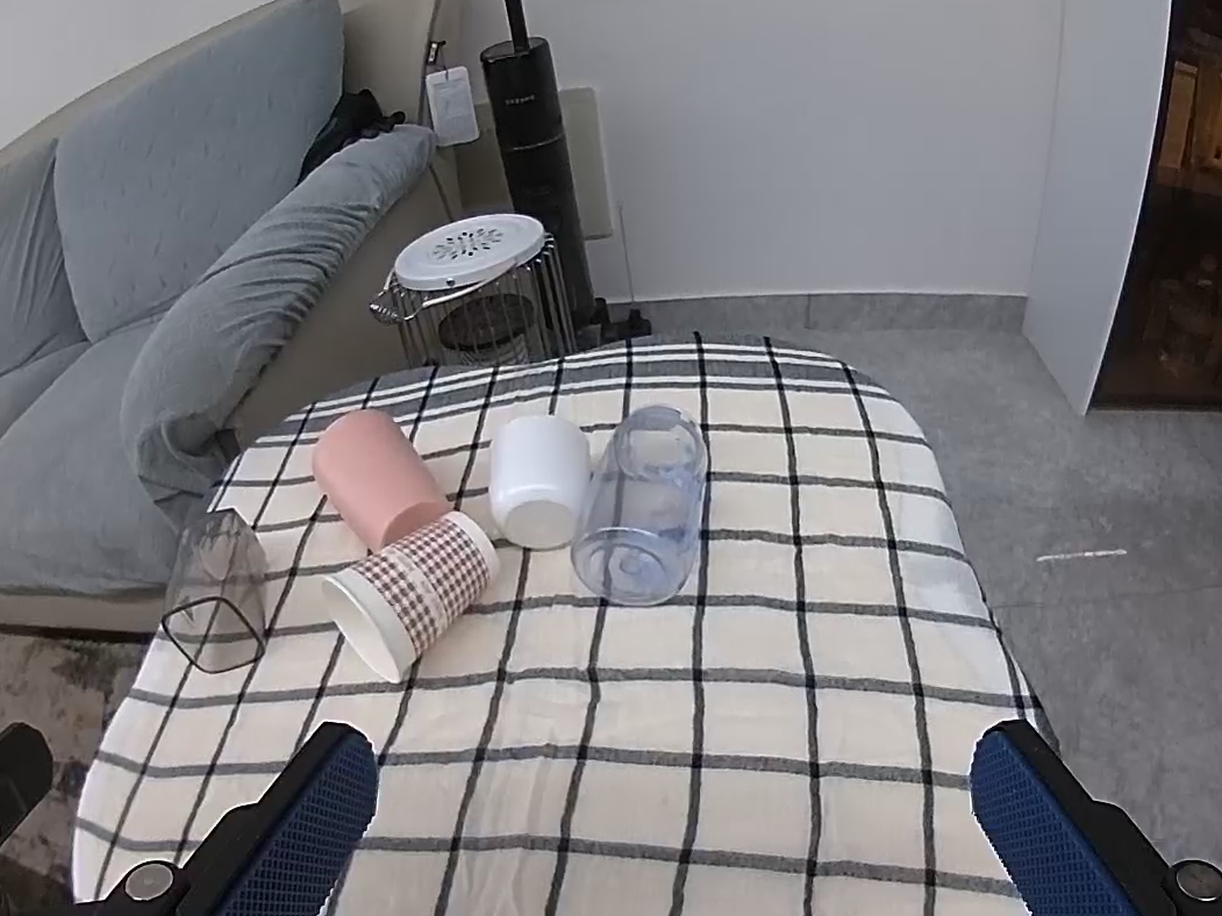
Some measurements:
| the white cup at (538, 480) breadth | 6.2 cm |
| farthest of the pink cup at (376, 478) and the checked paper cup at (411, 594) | the pink cup |
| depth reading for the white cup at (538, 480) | 42.7 cm |
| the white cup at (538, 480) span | 8.8 cm |
